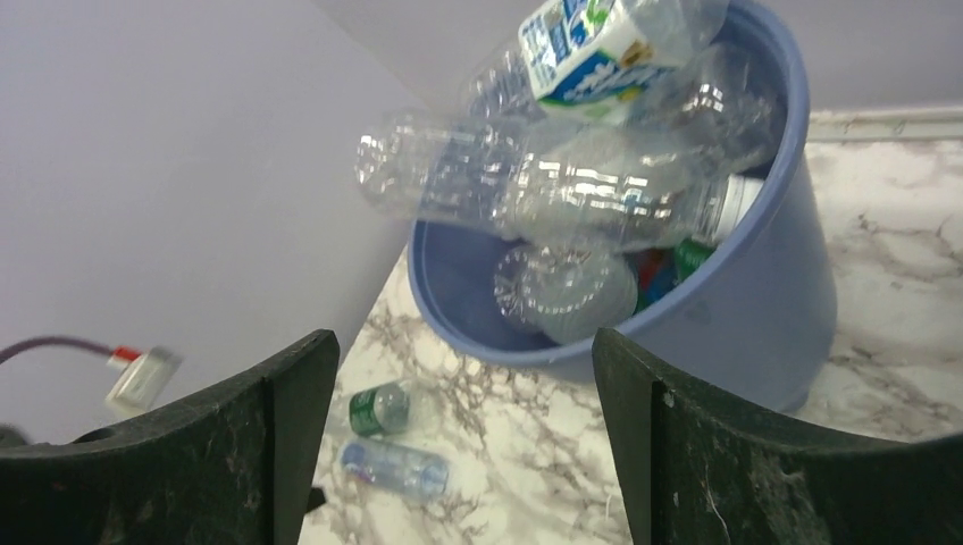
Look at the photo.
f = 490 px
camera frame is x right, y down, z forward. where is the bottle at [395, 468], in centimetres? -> (-11.3, 24.2, 61.8)
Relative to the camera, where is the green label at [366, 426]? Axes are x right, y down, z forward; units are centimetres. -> (-15.7, 19.8, 64.7)
